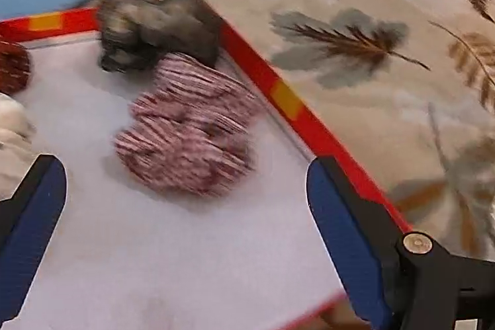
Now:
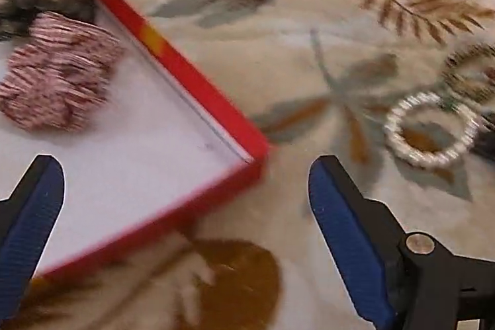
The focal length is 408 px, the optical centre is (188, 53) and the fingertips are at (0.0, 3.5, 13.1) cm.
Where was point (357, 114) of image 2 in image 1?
[467, 199]
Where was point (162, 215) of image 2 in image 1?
[317, 308]
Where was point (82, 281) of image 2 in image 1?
out of view
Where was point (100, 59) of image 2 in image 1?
[238, 118]
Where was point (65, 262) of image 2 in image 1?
out of view
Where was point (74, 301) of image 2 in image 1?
out of view
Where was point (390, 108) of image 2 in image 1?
[494, 196]
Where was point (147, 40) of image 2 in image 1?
[279, 98]
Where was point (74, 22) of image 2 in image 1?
[210, 71]
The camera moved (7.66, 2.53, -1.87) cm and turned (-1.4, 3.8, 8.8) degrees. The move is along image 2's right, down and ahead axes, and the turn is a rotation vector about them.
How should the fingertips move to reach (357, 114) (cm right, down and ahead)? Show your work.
Same point in image 1: (467, 199)
Lens distortion: too large to triangulate
Depth ≈ 24.8 cm
Right of the camera ≈ 11.0 cm
Down from the camera ≈ 3.9 cm
From the fingertips = (right, down, depth) - fingertips = (11.0, 3.9, 24.8) - (0.0, 3.5, 13.1) = (11.0, 0.4, 11.7) cm
Would closing now pinch that exact spot? no
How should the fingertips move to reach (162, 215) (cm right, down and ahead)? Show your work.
Same point in image 1: (317, 308)
Lens distortion: too large to triangulate
Depth ≈ 17.2 cm
Right of the camera ≈ -1.2 cm
Down from the camera ≈ 7.3 cm
From the fingertips = (right, down, depth) - fingertips = (-1.2, 7.3, 17.2) - (0.0, 3.5, 13.1) = (-1.2, 3.8, 4.1) cm
Would closing now pinch that exact spot? no
